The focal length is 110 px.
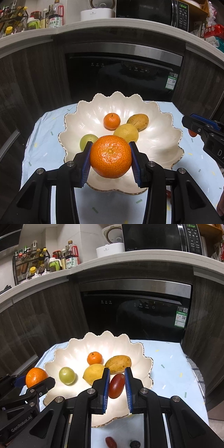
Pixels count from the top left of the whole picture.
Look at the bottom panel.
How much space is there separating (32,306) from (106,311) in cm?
40.8

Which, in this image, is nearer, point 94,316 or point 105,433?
point 105,433

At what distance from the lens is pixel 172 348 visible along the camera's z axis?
32.6cm

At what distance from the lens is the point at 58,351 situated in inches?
11.79

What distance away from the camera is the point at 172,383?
0.225 m

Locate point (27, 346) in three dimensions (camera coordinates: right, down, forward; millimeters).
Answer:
(-464, 47, 441)

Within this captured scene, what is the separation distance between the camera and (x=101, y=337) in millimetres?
349

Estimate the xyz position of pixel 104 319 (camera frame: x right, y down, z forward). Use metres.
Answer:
(-0.042, -0.097, 0.608)

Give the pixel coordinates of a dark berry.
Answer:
(135, 444)

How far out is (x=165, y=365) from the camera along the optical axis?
0.279 metres

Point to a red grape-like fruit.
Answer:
(111,442)

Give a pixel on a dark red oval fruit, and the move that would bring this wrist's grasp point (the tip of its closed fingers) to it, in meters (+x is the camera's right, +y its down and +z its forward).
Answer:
(116, 386), offset (-0.003, 0.009, -0.023)

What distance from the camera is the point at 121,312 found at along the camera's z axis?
1.682 ft

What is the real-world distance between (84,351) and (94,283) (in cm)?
36.7

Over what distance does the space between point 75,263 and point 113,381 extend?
763 millimetres

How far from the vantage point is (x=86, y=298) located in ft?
1.977

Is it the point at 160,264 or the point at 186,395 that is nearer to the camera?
the point at 186,395

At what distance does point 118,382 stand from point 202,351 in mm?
452

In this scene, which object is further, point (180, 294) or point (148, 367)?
point (180, 294)

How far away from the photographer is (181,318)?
13.50 inches
